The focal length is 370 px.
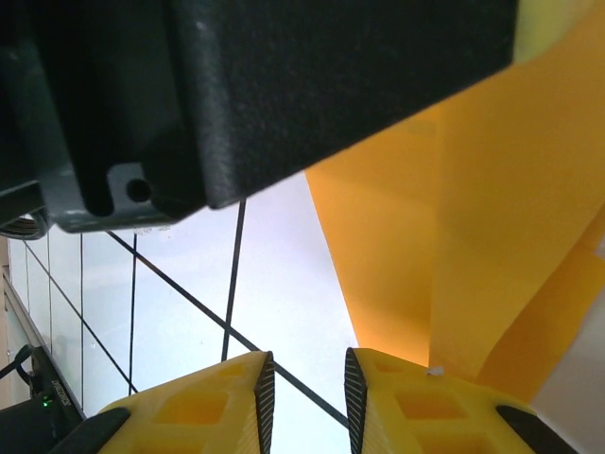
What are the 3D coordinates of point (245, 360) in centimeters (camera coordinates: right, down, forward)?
(-1.3, 2.9, 8.2)

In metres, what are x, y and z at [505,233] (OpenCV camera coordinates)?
(0.048, 0.000, 0.087)

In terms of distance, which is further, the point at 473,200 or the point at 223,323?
the point at 223,323

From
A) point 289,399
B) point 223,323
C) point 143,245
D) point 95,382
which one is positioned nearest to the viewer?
point 289,399

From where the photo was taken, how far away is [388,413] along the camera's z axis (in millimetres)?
61

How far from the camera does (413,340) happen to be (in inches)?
4.28

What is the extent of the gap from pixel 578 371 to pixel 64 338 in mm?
427

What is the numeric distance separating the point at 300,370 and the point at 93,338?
24.7 cm

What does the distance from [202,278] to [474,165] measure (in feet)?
0.446

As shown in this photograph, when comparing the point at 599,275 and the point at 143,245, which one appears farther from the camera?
the point at 143,245

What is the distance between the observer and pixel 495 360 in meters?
0.091

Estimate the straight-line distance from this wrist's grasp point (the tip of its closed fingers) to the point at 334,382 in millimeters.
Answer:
44

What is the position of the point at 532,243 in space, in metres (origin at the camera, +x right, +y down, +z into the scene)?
(0.052, 0.003, 0.084)

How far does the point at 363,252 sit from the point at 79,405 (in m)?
0.377

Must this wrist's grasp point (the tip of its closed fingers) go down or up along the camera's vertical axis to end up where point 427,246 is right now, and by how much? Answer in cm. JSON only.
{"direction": "up", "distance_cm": 3.0}

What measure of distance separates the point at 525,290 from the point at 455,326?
2.0 centimetres

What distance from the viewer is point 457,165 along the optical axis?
0.094 m

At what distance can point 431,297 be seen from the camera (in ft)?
0.340

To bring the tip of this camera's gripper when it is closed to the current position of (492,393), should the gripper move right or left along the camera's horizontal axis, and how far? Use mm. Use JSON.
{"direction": "right", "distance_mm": 32}

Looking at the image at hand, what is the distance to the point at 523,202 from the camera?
84mm

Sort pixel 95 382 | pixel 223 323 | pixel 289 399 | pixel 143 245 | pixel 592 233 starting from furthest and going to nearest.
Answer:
1. pixel 95 382
2. pixel 143 245
3. pixel 223 323
4. pixel 289 399
5. pixel 592 233

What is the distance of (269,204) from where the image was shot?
0.475 ft

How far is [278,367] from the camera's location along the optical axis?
0.151m

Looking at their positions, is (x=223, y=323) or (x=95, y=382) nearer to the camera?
(x=223, y=323)

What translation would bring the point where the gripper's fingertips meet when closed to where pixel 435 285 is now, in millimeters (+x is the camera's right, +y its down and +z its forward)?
(34, -20, 7)

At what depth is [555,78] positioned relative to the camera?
0.079 metres

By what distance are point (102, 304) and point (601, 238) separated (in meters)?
0.307
